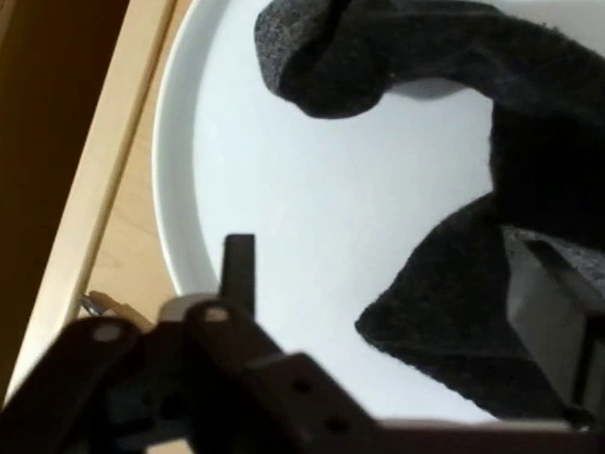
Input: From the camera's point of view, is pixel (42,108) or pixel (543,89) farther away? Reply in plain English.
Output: Ranking pixel (543,89) and pixel (42,108) by depth, the farther comes out as pixel (42,108).
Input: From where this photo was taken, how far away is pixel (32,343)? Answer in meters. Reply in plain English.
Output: In this image, the depth of pixel (32,343) is roughly 0.301 m.
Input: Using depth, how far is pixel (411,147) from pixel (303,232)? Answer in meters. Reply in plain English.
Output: Between pixel (411,147) and pixel (303,232), the distance is 0.055 m.
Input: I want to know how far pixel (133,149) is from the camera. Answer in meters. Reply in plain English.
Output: The distance from the camera to pixel (133,149) is 0.290 m.
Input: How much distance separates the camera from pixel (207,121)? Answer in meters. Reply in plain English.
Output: The estimated depth of pixel (207,121) from the camera is 0.279 m.
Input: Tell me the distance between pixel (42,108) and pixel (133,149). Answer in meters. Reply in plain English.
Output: A string stretched from pixel (42,108) to pixel (133,149) would measure 0.139 m.
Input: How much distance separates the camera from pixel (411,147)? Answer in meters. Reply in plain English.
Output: In this image, the depth of pixel (411,147) is roughly 0.272 m.
